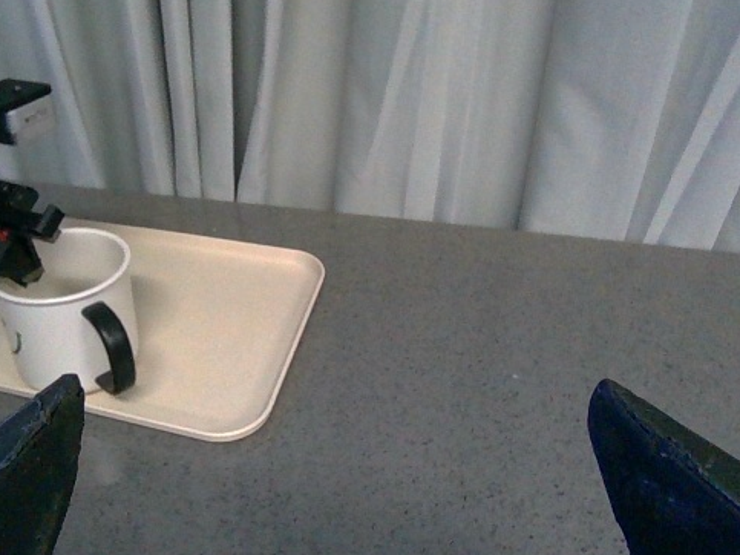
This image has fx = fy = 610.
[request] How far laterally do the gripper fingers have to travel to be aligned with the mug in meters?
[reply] left 0.147 metres
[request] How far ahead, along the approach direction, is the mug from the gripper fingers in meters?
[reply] around 0.238 metres
